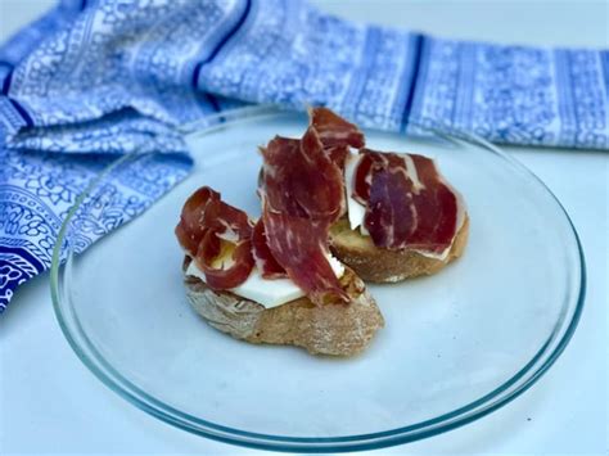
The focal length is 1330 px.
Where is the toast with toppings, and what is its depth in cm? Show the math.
Position in the image: (271, 278)
Edge pixels: (179, 224), (371, 337)
Size in pixels = √((371 - 179)² + (337 - 224)²) = 223 px
Real size ≈ 9.2 cm
Distance = focal length × real size / size in pixels = 1330 × 9.2 / 223 = 54.9 cm
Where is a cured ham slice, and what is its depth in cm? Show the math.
Position in the image: (302, 212)
Edge pixels: (292, 139), (314, 302)
Size in pixels = √((314 - 292)² + (302 - 139)²) = 164 px
Real size ≈ 7.3 cm
Distance = focal length × real size / size in pixels = 1330 × 7.3 / 164 = 59.2 cm
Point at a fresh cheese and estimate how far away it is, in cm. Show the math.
Position in the image: (267, 285)
Edge pixels: (186, 274), (342, 275)
Size in pixels = √((342 - 186)² + (275 - 274)²) = 156 px
Real size ≈ 6.4 cm
Distance = focal length × real size / size in pixels = 1330 × 6.4 / 156 = 54.6 cm
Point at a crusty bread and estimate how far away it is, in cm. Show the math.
Position in the image: (292, 319)
Edge pixels: (194, 308), (382, 326)
Size in pixels = √((382 - 194)² + (326 - 308)²) = 189 px
Real size ≈ 7.8 cm
Distance = focal length × real size / size in pixels = 1330 × 7.8 / 189 = 54.9 cm
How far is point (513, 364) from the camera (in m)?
0.530
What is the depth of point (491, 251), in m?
0.600
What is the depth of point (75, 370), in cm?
54.9
